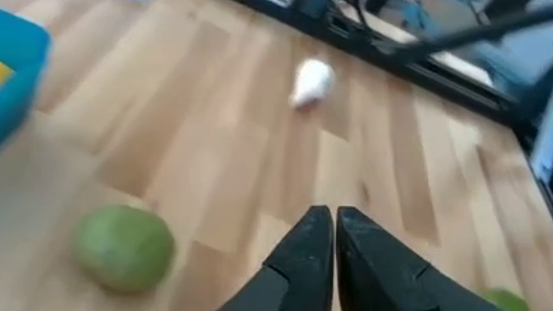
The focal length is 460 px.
**Question:** Does the width of the green fruit seen at x=124, y=237 exceed 30mm?
**Answer:** yes

